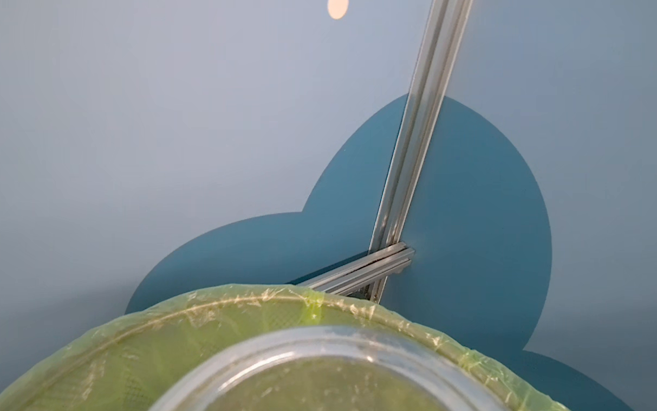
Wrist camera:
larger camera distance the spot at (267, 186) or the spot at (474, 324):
the spot at (474, 324)
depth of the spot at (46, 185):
27.4 cm
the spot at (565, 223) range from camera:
41.2 cm
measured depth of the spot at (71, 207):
29.1 cm
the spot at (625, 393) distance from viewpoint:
40.2 cm
